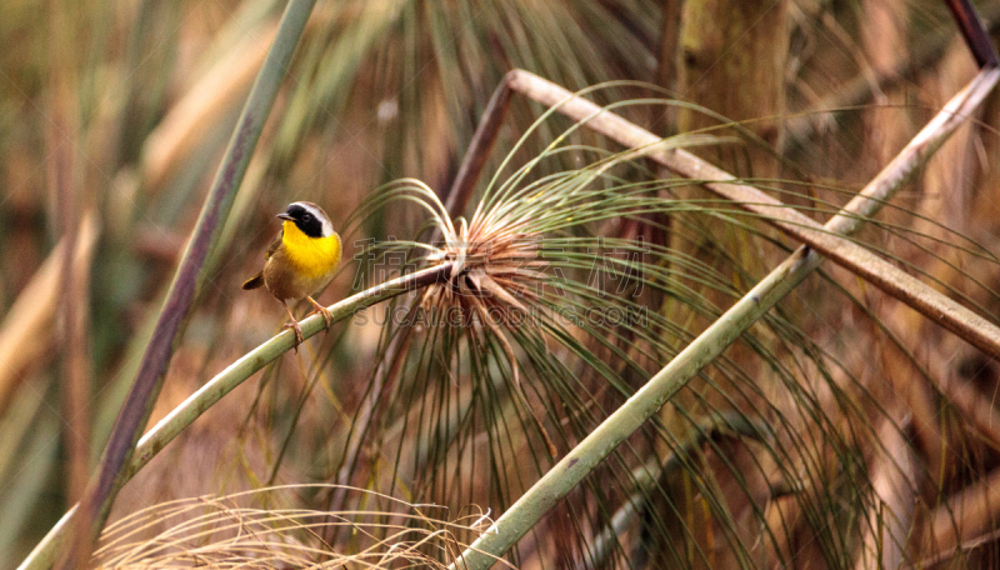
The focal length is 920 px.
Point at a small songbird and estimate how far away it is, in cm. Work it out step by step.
Pixel: (300, 260)
Edge pixels: (296, 350), (311, 203)
Size in pixels = √((311 − 296)² + (350 − 203)²) = 148 px
Actual size ≈ 9.5 cm
Depth = focal length × actual size ÷ size in pixels = 920 × 9.5 ÷ 148 = 59.1 cm
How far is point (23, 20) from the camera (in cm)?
68.3
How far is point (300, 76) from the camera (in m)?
0.674
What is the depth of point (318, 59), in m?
0.696
